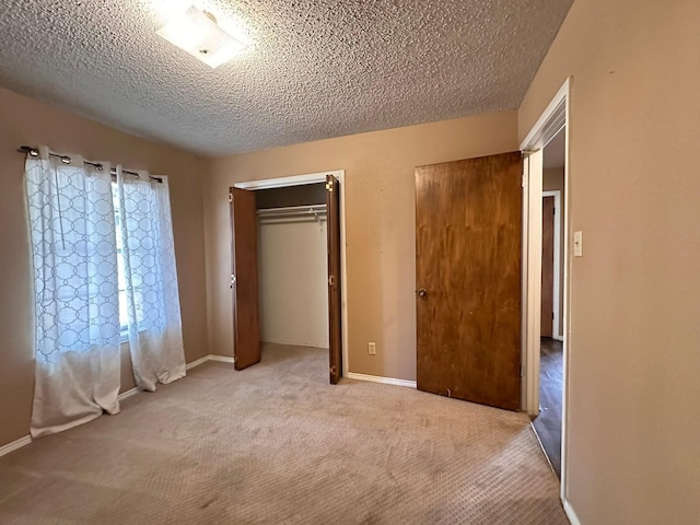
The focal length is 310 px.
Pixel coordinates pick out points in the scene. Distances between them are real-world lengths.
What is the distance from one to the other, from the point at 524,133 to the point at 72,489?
3.62 metres

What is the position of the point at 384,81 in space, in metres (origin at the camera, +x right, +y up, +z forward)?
(0.23, 1.21, 2.07)

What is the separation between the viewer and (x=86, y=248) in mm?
2393

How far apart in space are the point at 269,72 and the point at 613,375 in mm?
2296

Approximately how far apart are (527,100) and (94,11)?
2.56 metres

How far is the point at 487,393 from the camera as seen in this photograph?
2.50 metres

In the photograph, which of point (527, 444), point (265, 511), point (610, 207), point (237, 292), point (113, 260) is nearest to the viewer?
point (610, 207)

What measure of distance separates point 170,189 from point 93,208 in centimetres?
88

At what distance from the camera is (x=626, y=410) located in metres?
1.03

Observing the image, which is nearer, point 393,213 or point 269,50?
point 269,50

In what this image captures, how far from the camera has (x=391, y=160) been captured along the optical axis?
2906mm

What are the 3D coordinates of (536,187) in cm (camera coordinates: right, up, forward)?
(140, 56, 233)

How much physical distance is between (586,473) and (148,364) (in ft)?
10.9

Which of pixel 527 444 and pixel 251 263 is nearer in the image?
pixel 527 444

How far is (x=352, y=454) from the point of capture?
6.37 feet

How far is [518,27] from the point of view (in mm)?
1568

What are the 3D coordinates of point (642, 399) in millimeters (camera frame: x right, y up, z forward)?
(890, -417, 944)

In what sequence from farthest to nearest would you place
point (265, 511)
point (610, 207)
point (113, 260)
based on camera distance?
point (113, 260) → point (265, 511) → point (610, 207)

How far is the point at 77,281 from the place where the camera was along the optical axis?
7.65 ft

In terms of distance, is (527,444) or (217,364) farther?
(217,364)

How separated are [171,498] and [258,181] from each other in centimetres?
281

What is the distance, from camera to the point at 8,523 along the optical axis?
4.85 ft

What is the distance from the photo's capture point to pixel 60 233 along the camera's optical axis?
7.41 feet
